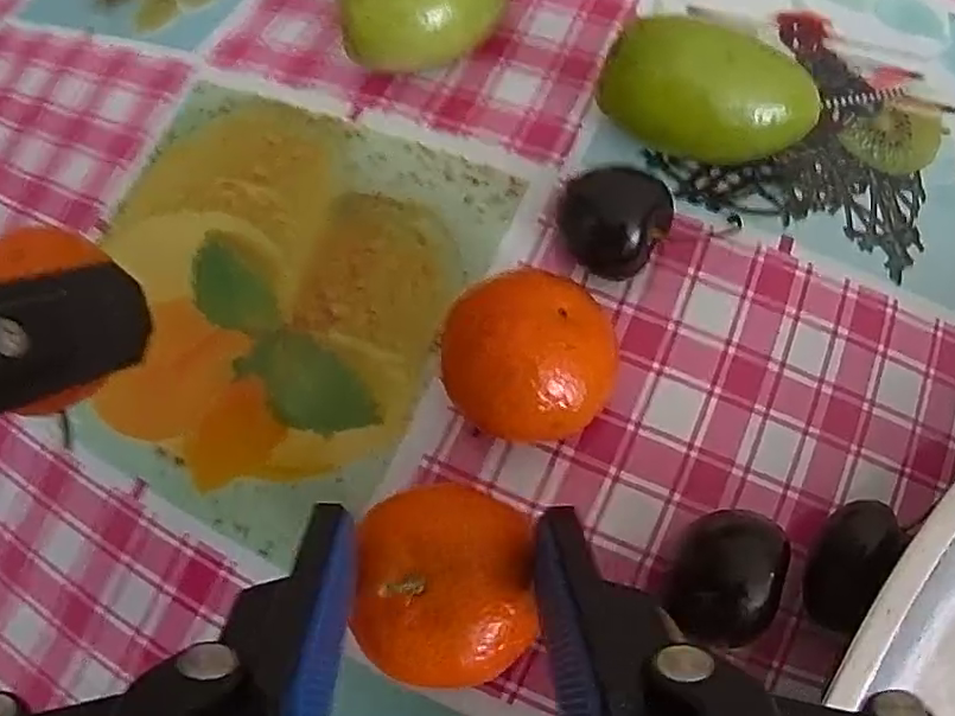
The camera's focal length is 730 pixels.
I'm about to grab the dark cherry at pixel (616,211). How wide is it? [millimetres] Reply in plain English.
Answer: The estimated width of the dark cherry at pixel (616,211) is 25 mm.
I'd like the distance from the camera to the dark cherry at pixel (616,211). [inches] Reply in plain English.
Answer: The z-distance from the camera to the dark cherry at pixel (616,211) is 6.2 in.
